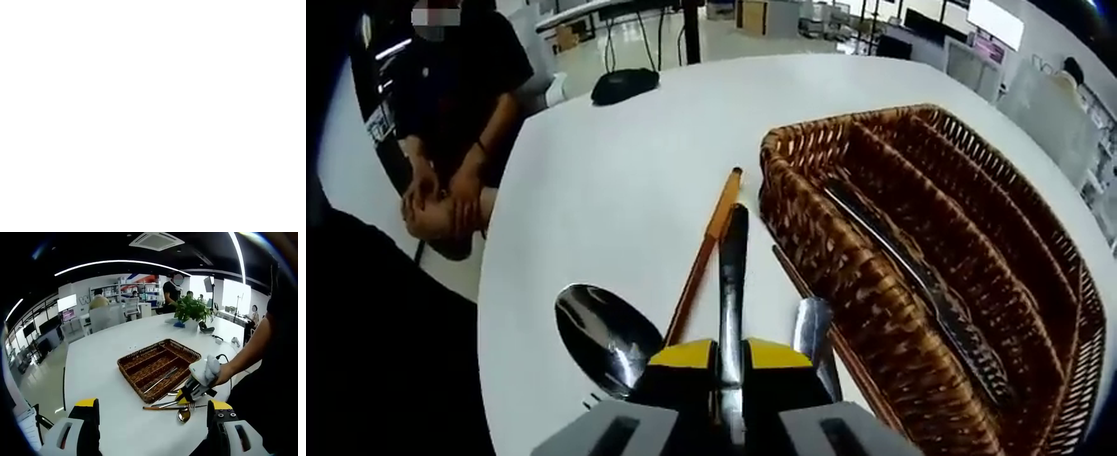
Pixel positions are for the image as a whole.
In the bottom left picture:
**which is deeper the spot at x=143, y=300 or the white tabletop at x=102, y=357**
the spot at x=143, y=300

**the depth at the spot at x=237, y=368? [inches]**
8.8 inches

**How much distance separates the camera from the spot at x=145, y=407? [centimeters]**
30.1 centimeters

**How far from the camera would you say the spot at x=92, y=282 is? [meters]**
3.058 meters

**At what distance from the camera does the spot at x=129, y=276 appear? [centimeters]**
380.9 centimeters

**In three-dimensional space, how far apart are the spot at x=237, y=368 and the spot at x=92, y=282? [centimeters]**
546.1 centimeters

